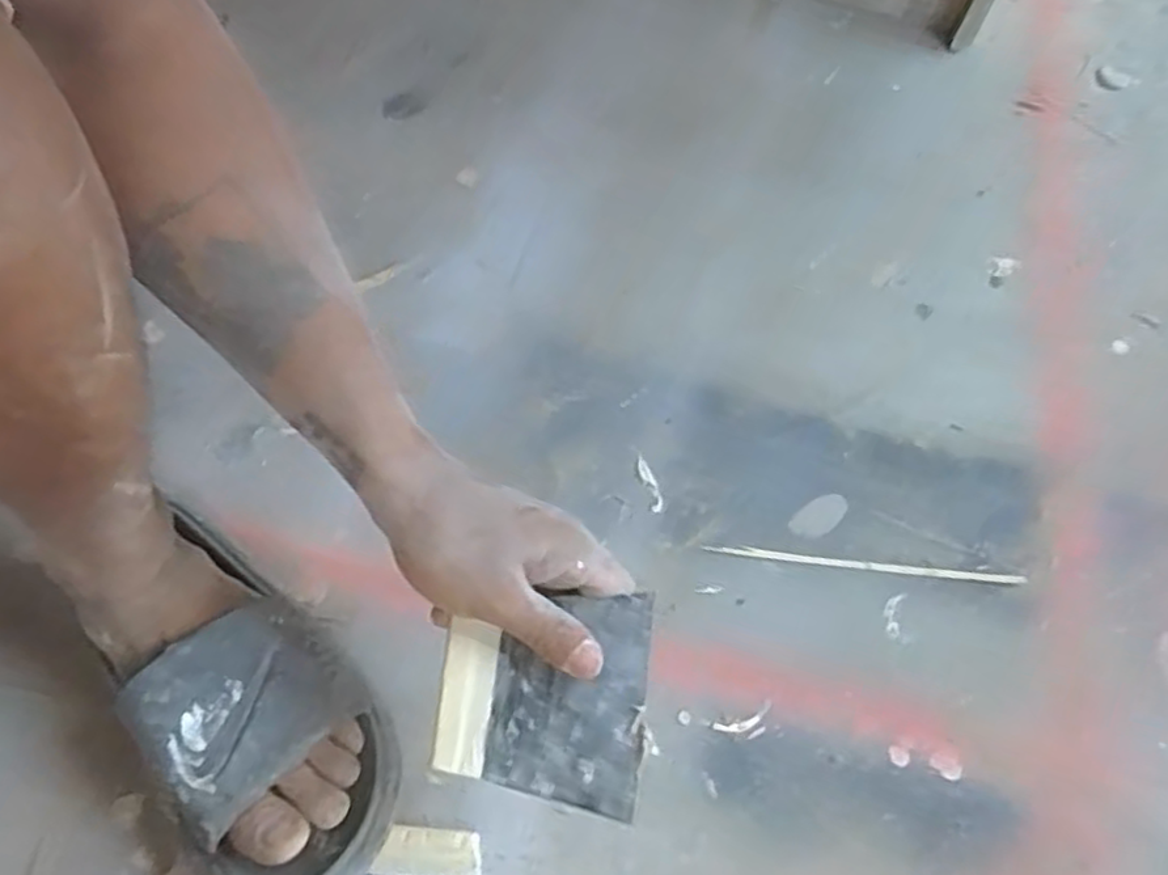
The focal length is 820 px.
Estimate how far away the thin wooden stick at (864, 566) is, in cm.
57.4
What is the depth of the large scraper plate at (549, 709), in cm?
39.9
